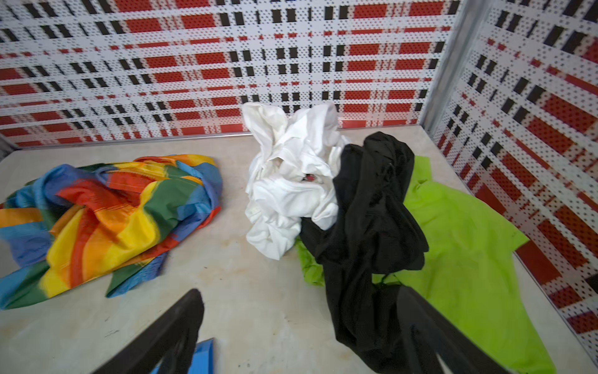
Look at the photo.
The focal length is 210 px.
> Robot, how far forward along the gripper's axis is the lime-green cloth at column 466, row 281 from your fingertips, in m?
0.124 m
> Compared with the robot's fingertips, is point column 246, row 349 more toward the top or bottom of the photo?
Bottom
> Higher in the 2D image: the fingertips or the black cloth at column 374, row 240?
The black cloth at column 374, row 240
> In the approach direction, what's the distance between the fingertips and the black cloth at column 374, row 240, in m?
0.162 m
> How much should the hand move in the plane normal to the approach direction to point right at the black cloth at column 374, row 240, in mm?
Right: 102 mm; down: 110 mm
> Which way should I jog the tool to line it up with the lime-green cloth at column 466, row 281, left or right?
Right
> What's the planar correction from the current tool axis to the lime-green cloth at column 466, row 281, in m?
Right: 0.213 m; down: 0.141 m
